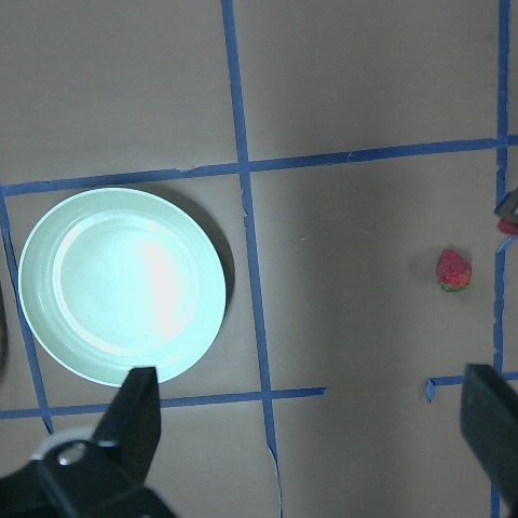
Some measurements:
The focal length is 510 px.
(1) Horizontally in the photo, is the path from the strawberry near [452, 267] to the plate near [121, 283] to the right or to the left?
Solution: Left.
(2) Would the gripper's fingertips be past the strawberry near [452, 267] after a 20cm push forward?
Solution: No.
